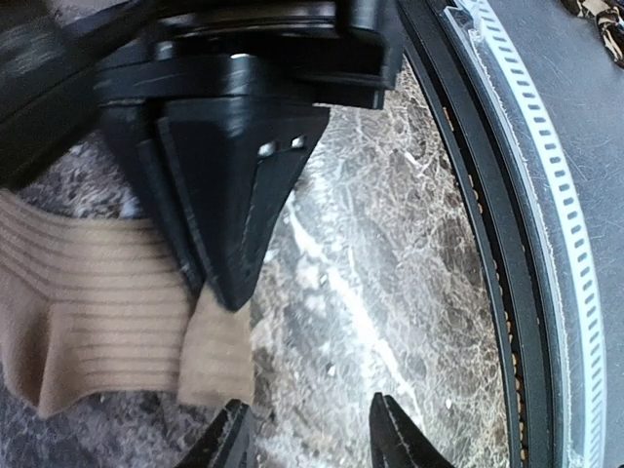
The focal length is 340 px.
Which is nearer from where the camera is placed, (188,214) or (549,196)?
(188,214)

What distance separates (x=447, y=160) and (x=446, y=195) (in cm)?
2.2

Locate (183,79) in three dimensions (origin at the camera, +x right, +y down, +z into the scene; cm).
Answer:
(-2.6, -3.4, 6.4)

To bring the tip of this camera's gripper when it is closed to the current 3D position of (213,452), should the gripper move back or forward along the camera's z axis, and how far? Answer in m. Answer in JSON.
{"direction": "back", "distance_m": 0.029}

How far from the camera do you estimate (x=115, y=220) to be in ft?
0.429

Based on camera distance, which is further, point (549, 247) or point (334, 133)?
point (549, 247)

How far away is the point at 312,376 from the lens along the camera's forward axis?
0.139m

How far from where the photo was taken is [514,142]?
0.189 m

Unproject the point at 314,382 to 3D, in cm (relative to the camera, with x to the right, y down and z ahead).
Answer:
(0.5, 6.5, 13.9)

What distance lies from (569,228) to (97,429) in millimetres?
310

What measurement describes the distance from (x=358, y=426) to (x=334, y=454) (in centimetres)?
1.8

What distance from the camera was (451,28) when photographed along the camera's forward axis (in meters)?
0.200

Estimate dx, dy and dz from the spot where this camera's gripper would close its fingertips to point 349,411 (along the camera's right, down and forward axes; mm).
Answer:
(19, 28, 47)

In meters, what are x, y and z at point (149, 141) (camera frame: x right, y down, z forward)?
(-0.041, -0.025, 0.081)

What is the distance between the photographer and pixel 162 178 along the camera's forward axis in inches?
3.47

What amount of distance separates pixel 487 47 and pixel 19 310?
13.28 inches

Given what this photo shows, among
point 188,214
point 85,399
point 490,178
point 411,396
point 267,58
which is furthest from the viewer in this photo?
point 490,178

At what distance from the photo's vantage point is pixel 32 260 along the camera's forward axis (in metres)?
0.118

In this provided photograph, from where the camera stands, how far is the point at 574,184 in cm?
20.1

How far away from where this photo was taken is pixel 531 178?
0.187 meters

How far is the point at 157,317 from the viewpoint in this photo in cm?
12.9

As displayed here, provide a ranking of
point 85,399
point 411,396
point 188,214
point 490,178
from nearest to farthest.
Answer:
point 188,214, point 85,399, point 411,396, point 490,178

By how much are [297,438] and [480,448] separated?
11.4 cm

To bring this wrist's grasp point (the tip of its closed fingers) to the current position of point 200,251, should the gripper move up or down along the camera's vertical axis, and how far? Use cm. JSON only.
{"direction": "up", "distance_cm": 4.9}

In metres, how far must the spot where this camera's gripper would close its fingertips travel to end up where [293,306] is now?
0.056

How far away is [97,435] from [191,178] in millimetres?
126

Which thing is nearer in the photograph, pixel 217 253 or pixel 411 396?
pixel 217 253
